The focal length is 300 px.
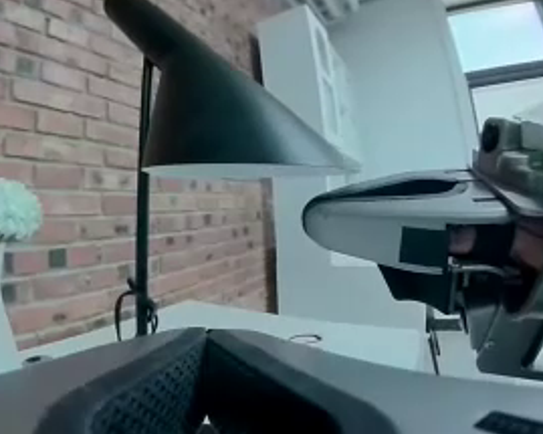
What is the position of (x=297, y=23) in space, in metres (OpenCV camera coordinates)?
(0.157, -0.901, 1.287)

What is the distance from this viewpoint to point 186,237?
3.046 ft

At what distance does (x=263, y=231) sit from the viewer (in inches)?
55.26

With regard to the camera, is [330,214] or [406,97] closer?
[330,214]

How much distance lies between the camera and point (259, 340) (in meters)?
0.105

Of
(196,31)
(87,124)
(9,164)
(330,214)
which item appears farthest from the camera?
(196,31)

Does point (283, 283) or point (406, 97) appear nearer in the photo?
point (283, 283)

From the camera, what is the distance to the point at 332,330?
63.3cm

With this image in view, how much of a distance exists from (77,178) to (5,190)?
17.97 inches

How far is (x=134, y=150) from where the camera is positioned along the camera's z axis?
0.738m

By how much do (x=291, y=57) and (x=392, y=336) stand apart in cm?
121.3

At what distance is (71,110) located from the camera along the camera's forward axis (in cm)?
56.3

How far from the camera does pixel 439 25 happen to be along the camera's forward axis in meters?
2.119

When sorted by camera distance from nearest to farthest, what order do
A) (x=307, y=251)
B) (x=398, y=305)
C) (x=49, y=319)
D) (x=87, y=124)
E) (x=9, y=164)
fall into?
(x=9, y=164) → (x=49, y=319) → (x=87, y=124) → (x=398, y=305) → (x=307, y=251)

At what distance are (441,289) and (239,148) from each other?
0.540 ft

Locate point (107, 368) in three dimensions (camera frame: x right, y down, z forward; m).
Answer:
(-0.044, 0.044, 0.075)

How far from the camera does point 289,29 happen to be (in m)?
1.303

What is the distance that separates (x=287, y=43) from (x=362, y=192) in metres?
1.384

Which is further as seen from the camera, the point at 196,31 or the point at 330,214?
the point at 196,31

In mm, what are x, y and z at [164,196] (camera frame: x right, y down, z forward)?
(-307, -56, 842)

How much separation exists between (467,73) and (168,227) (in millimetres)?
2742

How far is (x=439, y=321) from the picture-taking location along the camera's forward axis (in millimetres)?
2274

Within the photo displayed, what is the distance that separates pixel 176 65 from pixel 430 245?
0.199m
